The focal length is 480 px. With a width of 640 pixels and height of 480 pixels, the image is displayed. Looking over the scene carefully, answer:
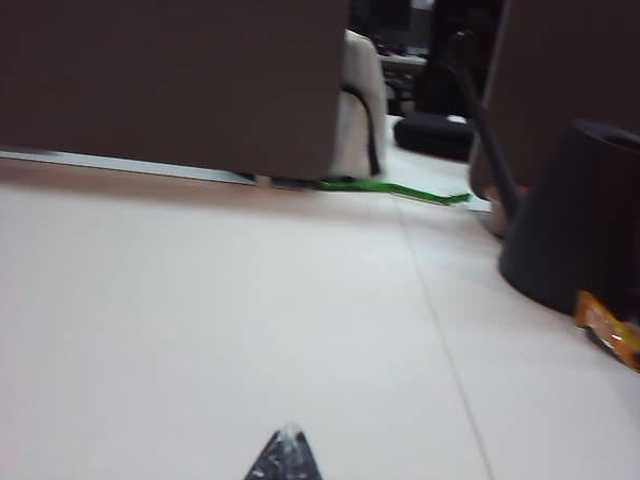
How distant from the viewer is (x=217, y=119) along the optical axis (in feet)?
2.175

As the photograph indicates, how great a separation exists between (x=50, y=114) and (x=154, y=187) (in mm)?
168

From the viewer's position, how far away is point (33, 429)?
29.3 centimetres

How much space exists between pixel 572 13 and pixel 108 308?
24.57 inches

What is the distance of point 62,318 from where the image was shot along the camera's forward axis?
1.285 ft

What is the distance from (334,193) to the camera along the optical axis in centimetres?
72.9

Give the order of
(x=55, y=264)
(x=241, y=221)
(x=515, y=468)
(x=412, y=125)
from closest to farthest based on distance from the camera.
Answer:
(x=515, y=468), (x=55, y=264), (x=241, y=221), (x=412, y=125)

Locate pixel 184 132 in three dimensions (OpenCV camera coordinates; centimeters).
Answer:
(-18.5, -14.7, 67.2)

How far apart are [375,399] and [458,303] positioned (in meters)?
0.172

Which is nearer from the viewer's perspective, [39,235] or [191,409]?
[191,409]

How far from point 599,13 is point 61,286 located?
674mm

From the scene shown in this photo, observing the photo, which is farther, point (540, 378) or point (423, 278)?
point (423, 278)

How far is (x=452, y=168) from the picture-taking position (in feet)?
3.070

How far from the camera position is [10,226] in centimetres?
52.3

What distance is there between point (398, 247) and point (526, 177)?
9.86 inches

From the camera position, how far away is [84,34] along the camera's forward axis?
61.6 centimetres

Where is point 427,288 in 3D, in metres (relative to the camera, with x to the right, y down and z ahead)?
(0.111, 0.051, 0.497)

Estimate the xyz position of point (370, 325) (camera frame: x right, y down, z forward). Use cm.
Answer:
(4.5, 7.6, 42.8)

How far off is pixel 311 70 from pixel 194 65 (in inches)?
5.90

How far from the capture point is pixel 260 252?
531 mm

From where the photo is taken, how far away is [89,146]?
68.4 cm

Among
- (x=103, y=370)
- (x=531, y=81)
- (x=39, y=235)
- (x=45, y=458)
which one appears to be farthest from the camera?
(x=531, y=81)

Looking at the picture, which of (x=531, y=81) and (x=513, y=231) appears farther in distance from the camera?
(x=531, y=81)
